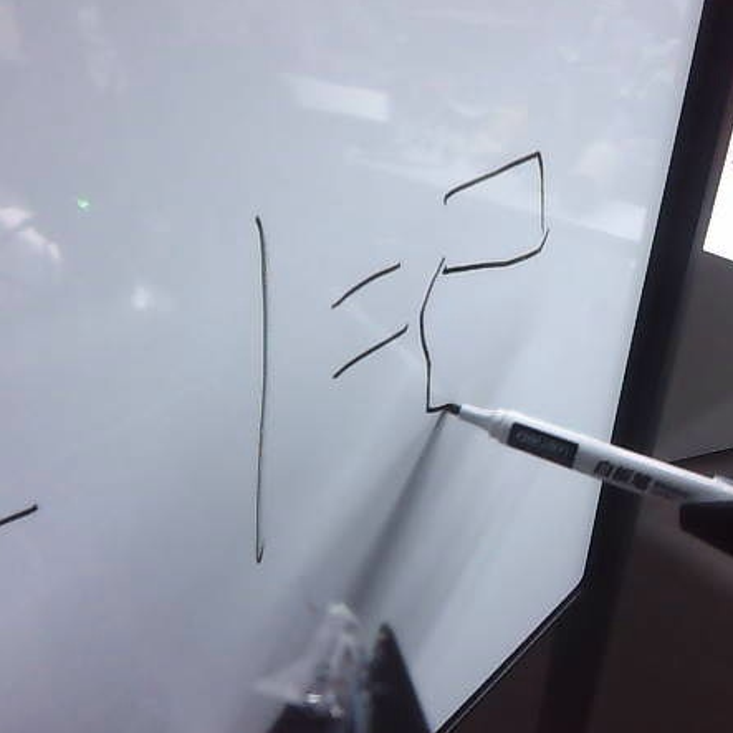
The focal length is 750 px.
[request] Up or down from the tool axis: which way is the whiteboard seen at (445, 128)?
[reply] up
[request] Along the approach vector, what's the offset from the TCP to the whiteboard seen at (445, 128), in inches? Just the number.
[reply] 7.8
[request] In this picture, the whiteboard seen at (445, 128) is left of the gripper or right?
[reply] right
